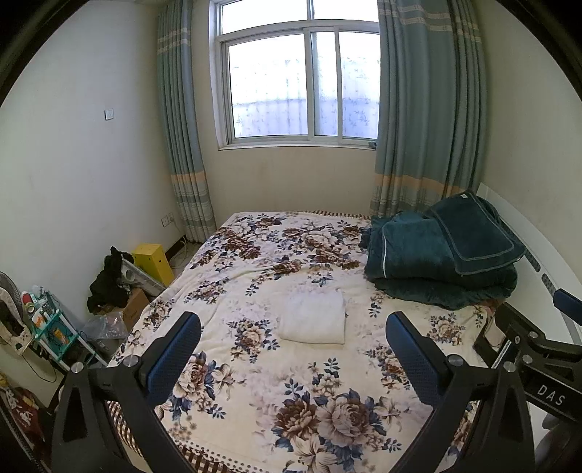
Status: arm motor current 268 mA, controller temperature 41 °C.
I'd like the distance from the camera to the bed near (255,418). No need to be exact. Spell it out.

Fifty-five centimetres

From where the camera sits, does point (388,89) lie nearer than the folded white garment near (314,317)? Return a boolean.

False

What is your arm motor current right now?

268 mA

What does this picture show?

It shows a bedroom with a bed under a floral cover, a tall window with curtains, and black gripper parts at the edges of the view.

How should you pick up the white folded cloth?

Pinch it gently through all its layers and lift slowly so that it stays folded.

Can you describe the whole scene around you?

I'm looking at a room with pale walls, where a large bed stands beneath a bright window with grey-blue curtains. A piece of folded white cloth lies on the floral bed cover, and dark teal bedding is piled on the right. On the left, various items stand by the wall, including a yellow box and a dark bundle.

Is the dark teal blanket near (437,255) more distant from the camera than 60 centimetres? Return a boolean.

True

